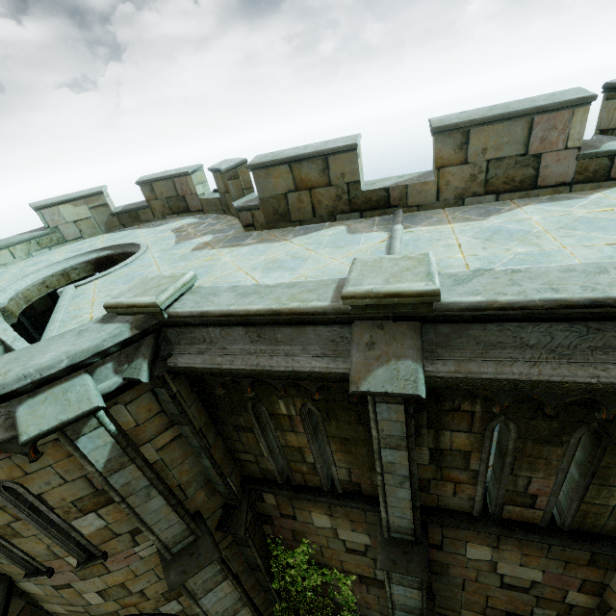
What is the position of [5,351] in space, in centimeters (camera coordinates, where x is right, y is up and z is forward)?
(-666, -96, 678)

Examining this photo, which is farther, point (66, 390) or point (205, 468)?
point (205, 468)

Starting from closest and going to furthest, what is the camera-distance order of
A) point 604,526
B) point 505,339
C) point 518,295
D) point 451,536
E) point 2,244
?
point 518,295, point 505,339, point 604,526, point 451,536, point 2,244

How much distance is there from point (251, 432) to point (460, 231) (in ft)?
16.7

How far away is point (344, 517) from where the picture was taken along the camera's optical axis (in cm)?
645

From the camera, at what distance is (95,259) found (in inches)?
365

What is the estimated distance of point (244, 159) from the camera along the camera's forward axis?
750 centimetres

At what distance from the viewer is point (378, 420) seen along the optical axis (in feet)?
13.2

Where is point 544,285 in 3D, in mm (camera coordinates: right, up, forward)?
(2302, 220, 3000)

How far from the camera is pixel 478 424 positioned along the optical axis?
4215mm

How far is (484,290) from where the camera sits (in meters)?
3.13

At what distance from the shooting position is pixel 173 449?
5578mm

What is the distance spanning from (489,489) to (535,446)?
1.66 m

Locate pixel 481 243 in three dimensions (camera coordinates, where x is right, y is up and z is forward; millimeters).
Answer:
(2490, 917, 4414)

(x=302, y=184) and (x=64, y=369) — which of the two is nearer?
(x=64, y=369)

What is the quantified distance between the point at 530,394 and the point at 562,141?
4356 millimetres

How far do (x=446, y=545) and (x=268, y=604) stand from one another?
5751mm

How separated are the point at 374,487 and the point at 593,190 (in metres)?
6.55

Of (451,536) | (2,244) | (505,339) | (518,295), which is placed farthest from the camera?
(2,244)

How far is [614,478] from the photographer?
4109 millimetres

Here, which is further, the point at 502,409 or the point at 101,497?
the point at 101,497

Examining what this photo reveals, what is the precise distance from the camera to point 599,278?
9.57 feet

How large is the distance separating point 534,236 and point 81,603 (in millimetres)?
10787
